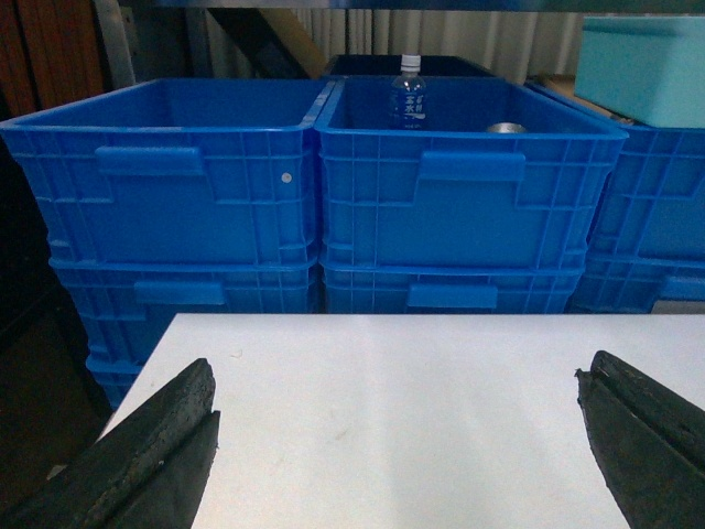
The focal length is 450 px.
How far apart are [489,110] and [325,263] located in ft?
1.68

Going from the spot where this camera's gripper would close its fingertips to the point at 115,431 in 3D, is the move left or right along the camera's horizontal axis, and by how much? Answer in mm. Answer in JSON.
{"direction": "left", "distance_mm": 51}

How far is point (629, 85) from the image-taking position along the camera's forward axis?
0.51 m

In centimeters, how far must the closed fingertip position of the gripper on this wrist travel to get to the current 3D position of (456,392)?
35.2

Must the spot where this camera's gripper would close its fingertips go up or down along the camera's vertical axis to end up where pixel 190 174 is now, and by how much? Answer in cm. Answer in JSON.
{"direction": "up", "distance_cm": 12.4}

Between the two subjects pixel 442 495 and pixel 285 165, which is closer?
pixel 442 495

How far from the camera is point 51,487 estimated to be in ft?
0.22

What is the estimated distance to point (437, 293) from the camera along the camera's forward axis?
52.8 centimetres

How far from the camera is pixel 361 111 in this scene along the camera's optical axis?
0.82m

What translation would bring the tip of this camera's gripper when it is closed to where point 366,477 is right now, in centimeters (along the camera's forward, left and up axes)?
(24.9, 0.6, -13.6)

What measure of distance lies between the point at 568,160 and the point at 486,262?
0.14 meters

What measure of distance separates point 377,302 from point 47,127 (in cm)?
38.8

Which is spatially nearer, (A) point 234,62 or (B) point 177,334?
(B) point 177,334

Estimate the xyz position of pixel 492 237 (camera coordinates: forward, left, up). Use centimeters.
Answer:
(50.6, -14.7, 4.2)

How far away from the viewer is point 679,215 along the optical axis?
0.53 m

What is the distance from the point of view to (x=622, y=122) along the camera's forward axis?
50.9 centimetres

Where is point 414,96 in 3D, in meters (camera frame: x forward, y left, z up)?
(0.733, -0.085, 0.293)

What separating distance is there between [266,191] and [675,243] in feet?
1.62

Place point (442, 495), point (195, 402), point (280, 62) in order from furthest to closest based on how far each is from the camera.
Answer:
point (280, 62) → point (442, 495) → point (195, 402)

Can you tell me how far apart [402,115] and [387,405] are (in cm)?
51.1

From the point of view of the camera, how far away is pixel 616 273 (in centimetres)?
56.7

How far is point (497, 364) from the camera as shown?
46.5 cm

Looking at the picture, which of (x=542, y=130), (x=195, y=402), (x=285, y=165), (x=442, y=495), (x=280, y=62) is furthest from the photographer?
(x=280, y=62)

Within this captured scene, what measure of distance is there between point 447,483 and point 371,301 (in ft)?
0.82

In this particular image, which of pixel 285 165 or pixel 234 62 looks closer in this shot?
pixel 285 165

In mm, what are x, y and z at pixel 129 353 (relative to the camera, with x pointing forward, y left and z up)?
(579, 303, -102)

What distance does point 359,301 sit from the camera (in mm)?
552
